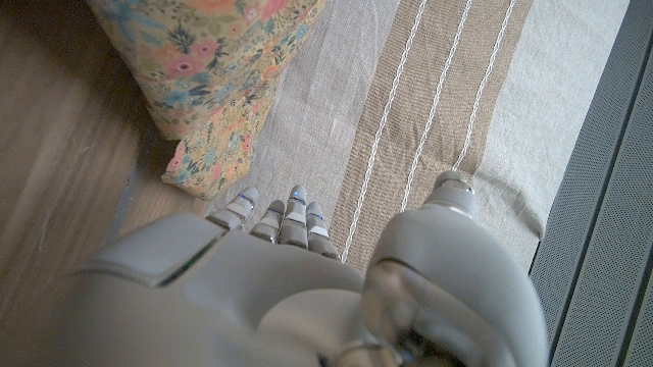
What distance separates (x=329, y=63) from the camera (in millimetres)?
509

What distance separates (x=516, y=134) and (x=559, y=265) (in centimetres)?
96.3

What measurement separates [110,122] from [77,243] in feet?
0.301

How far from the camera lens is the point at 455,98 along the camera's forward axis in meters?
0.559

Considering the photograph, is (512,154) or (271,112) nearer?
(271,112)

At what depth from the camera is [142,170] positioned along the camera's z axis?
0.222 meters

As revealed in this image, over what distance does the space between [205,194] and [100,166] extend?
6.17 inches

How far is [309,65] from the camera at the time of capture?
0.503 m

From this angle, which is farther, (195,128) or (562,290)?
(562,290)

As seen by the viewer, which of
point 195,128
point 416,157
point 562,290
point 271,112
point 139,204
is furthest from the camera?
point 562,290

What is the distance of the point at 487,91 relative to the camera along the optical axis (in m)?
0.574

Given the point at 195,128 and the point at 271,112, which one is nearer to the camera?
the point at 195,128

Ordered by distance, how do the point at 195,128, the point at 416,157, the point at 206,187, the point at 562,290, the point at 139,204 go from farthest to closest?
the point at 562,290, the point at 416,157, the point at 206,187, the point at 139,204, the point at 195,128

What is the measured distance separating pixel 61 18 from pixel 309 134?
0.403 metres

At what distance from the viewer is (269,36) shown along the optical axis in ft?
0.472

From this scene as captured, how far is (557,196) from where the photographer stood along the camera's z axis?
123.9 centimetres

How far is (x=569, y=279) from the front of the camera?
1.069 meters

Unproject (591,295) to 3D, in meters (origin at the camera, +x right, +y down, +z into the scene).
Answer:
(1.135, 0.421, 0.991)

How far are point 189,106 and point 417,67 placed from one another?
0.537m

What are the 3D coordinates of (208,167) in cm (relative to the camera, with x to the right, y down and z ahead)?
(-15.1, -2.6, 28.0)

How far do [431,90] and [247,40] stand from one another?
0.530m

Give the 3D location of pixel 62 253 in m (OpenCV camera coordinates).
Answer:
(-0.198, 0.043, 0.167)

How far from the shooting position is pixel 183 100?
14.6 centimetres
